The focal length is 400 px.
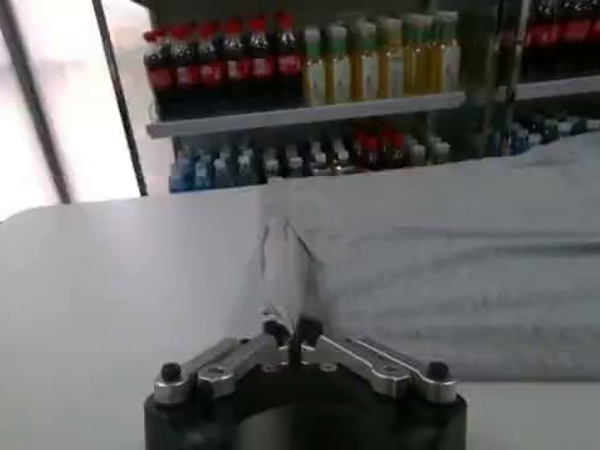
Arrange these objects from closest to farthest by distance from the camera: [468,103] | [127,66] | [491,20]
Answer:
[491,20] < [468,103] < [127,66]

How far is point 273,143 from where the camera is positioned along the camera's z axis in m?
1.23

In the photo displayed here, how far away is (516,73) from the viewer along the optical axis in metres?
1.02

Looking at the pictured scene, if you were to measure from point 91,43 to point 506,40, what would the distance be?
59.60 inches

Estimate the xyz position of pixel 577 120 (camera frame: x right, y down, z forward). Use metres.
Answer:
(0.783, -0.296, 1.207)

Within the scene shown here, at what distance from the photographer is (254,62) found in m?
1.05

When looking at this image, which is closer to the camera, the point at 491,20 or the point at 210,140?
the point at 491,20

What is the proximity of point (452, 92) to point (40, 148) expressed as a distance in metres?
1.75

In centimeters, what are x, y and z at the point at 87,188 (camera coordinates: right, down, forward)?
(-105.3, -17.8, 191.3)

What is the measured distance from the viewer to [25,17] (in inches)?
60.33

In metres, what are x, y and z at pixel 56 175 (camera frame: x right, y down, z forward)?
(-1.166, -0.237, 1.838)

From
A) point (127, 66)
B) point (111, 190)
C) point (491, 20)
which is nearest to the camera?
point (491, 20)

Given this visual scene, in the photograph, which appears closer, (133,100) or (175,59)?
(175,59)

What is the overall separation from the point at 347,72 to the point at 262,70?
0.24 meters

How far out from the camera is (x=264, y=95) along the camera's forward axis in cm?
111.3

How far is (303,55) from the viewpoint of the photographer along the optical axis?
1.09 meters

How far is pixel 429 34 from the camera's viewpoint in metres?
1.10

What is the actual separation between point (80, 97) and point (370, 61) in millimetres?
1303

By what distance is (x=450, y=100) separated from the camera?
3.703 ft

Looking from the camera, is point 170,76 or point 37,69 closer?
point 170,76

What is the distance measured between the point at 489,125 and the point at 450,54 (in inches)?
8.52

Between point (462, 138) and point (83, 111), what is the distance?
1551 millimetres

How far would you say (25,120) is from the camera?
173.3 centimetres
